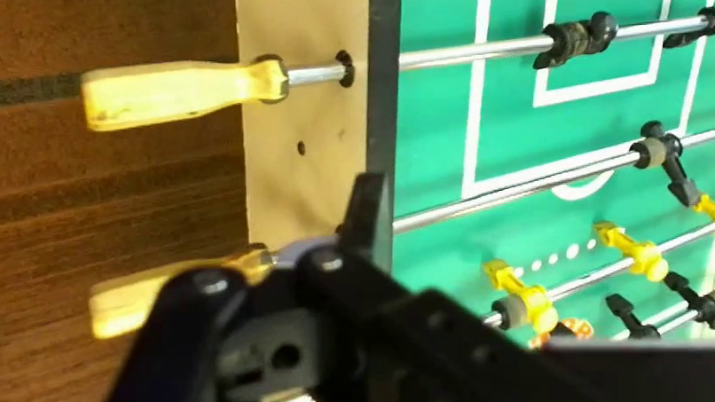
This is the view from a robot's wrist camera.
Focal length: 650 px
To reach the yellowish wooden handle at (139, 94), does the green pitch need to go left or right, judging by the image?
Left
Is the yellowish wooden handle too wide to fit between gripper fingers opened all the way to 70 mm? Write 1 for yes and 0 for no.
0
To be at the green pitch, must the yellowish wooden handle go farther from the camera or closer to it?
Farther
